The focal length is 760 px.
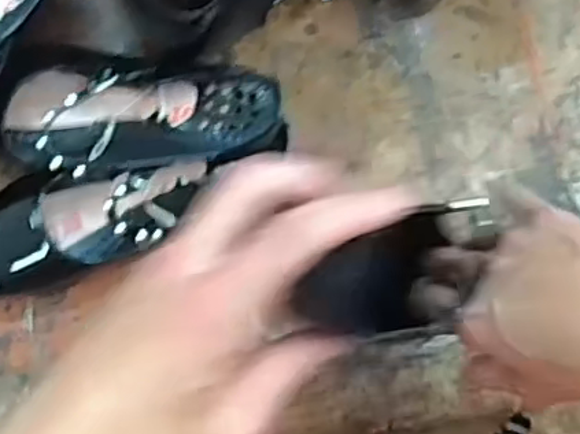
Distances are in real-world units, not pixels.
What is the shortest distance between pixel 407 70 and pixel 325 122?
0.231ft

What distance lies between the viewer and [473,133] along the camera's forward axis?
1.780ft

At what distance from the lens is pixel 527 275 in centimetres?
38.4

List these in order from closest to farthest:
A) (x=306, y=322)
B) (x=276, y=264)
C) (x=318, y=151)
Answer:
(x=276, y=264)
(x=306, y=322)
(x=318, y=151)

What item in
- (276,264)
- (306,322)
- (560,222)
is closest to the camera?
(276,264)

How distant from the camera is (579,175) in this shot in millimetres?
536

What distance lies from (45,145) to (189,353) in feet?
0.677

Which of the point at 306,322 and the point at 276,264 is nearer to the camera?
the point at 276,264

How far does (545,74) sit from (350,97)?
131mm

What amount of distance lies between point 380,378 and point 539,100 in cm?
21.2

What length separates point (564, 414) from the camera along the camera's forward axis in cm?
51.8

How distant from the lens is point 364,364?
50.0cm

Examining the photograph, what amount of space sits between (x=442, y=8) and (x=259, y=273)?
1.096ft

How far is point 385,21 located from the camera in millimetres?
551

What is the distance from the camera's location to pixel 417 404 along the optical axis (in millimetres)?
511

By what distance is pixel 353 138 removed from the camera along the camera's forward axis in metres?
0.530

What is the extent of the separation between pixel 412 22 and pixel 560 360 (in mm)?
273

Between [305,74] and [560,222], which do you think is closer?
[560,222]

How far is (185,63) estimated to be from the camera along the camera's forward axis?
0.502 m

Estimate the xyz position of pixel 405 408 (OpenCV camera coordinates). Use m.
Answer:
(0.072, 0.123, 0.510)

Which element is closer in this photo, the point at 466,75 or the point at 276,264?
the point at 276,264

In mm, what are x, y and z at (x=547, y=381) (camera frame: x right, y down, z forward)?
(122, 79, 389)

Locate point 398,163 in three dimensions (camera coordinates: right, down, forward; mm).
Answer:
(72, -36, 531)
